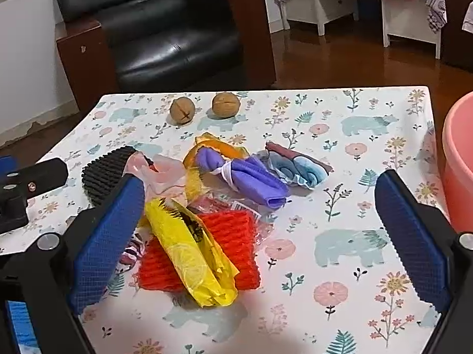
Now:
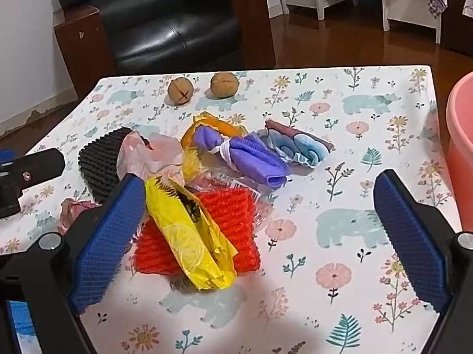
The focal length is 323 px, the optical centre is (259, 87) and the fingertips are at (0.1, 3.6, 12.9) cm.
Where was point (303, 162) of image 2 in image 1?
[302, 183]
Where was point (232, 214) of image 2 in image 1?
[233, 235]
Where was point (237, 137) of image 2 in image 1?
[238, 159]
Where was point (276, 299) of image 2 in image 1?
[275, 315]
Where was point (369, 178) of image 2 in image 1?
[367, 199]
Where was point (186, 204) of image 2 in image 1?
[189, 225]
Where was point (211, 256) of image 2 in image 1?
[214, 274]
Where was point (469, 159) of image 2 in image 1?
[464, 181]
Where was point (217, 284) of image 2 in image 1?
[219, 301]
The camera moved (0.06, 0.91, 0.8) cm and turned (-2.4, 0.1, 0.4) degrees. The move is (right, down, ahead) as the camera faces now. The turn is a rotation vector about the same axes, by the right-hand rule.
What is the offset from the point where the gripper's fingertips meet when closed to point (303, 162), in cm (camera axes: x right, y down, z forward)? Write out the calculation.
In image 1: (302, 183)
Lens distortion: small
With the camera's turn undone = (302, 183) rotated by (2.4, -0.1, -0.4) degrees = (302, 168)
Disparity in y = 168 - 162 = 6 px, too small to triangulate
Depth: about 26.7 cm
Right of the camera: about 3.7 cm
Down from the camera: about 6.4 cm
Offset = (right, down, depth) - fingertips = (3.7, 6.4, 26.7) - (0.1, 3.6, 12.9) = (3.6, 2.8, 13.8) cm
If I closed now, would that point be between the fingertips? no
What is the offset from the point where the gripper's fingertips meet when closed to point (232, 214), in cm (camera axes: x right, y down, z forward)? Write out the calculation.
In image 1: (233, 235)
Lens distortion: too large to triangulate
Depth: about 19.8 cm
Right of the camera: about -1.8 cm
Down from the camera: about 8.3 cm
Offset = (right, down, depth) - fingertips = (-1.8, 8.3, 19.8) - (0.1, 3.6, 12.9) = (-1.9, 4.7, 6.9) cm
If I closed now, would that point be between the fingertips? no
